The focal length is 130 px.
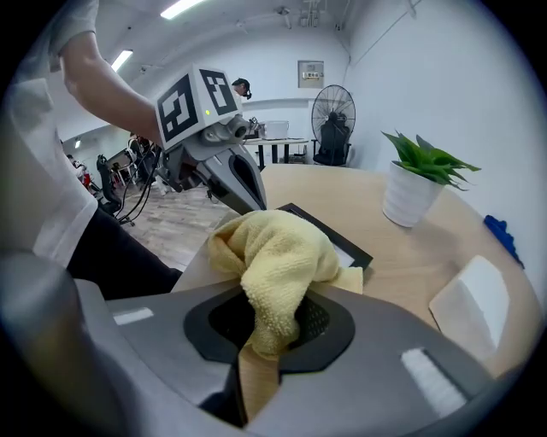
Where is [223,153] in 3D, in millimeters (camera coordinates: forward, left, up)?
(139, 61, 74)

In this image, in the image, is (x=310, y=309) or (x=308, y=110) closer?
(x=310, y=309)

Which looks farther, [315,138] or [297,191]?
[315,138]

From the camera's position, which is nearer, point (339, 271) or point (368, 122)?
point (339, 271)

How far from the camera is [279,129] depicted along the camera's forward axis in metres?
1.487

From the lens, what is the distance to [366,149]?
1.375m

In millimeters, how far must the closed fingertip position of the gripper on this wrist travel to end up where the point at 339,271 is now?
68

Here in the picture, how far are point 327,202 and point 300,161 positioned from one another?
2.480 metres

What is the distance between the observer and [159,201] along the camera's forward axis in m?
1.972

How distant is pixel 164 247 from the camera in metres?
1.100

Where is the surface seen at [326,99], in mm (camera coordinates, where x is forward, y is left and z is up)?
(1526, -793, 1800)

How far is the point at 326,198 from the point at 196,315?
27.2 cm

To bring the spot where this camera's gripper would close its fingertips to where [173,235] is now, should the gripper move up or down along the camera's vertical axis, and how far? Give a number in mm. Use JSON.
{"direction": "down", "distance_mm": 180}

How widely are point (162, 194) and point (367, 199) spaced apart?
3.123 m

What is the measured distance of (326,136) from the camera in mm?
1658

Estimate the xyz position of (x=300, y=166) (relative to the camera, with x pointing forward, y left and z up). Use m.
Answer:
(0.457, -0.094, 0.179)

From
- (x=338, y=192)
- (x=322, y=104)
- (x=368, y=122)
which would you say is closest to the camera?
(x=338, y=192)

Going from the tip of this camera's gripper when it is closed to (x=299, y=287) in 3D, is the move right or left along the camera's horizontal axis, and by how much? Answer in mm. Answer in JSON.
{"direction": "right", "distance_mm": 22}

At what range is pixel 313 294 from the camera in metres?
0.073

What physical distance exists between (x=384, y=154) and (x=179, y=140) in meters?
1.608

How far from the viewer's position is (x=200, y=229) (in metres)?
1.336

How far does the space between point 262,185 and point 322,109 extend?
2.329 metres

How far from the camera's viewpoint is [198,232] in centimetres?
129.2

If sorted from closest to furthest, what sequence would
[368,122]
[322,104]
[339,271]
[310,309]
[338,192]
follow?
[310,309] → [339,271] → [338,192] → [368,122] → [322,104]

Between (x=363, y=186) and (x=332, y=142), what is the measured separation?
170.8 cm

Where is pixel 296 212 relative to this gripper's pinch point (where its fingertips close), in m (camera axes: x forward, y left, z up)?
(0.092, -0.040, 0.056)

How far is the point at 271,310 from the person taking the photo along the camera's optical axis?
0.064 meters
